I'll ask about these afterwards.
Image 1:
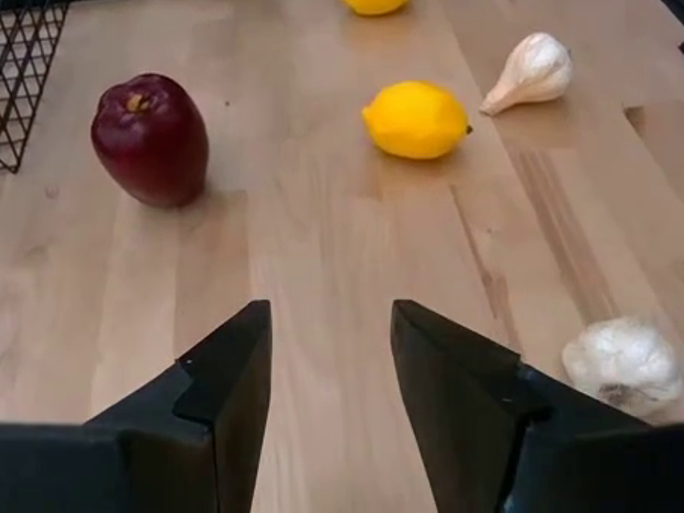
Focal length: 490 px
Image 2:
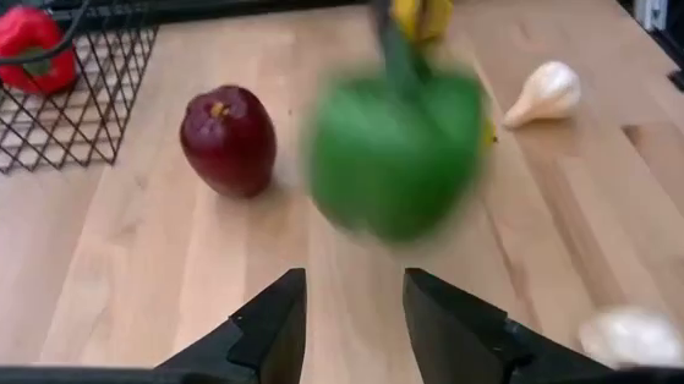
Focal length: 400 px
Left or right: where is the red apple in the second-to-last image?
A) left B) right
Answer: A
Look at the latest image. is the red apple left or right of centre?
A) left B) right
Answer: A
